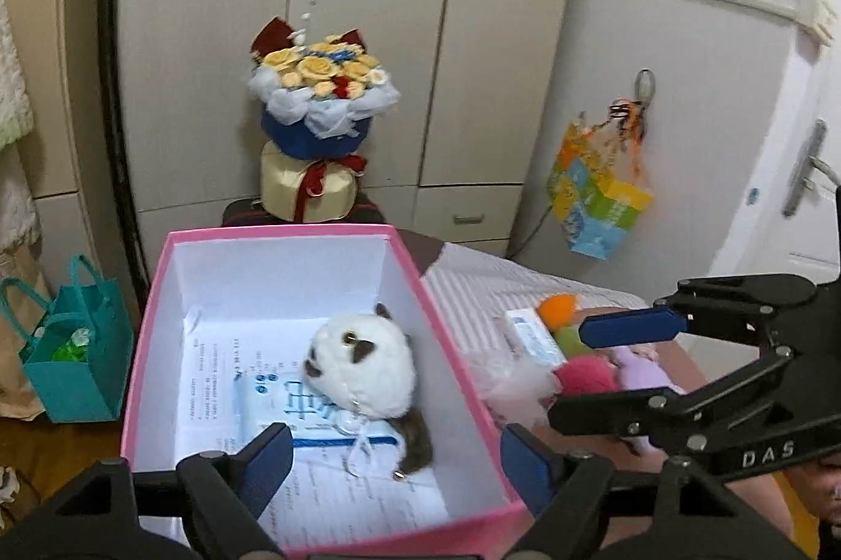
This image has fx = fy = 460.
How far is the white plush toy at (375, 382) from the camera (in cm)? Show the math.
Physical size ≈ 13.0 cm
Edge pixels: (328, 320), (431, 457)
Apparent size = √((431 − 328)² + (457 − 320)²) = 171 px
Depth = focal length × physical size / apparent size = 460 × 13.0 / 171 = 35.0 cm
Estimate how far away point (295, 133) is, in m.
0.70
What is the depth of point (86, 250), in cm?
101.0
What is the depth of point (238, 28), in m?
0.74
